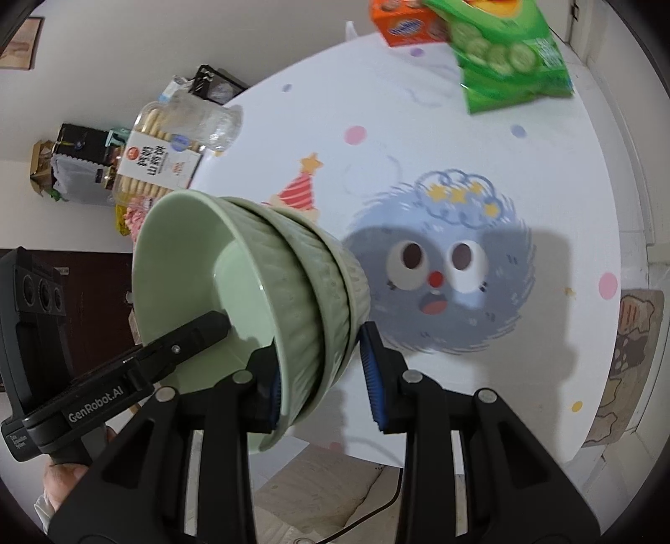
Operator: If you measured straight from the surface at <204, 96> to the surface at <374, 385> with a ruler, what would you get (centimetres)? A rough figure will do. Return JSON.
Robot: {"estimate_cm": 109}
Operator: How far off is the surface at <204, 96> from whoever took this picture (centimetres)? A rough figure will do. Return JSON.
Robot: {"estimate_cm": 77}
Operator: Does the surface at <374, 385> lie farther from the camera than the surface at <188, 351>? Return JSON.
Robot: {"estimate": false}
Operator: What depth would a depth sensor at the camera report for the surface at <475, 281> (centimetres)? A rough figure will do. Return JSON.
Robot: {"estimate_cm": 19}
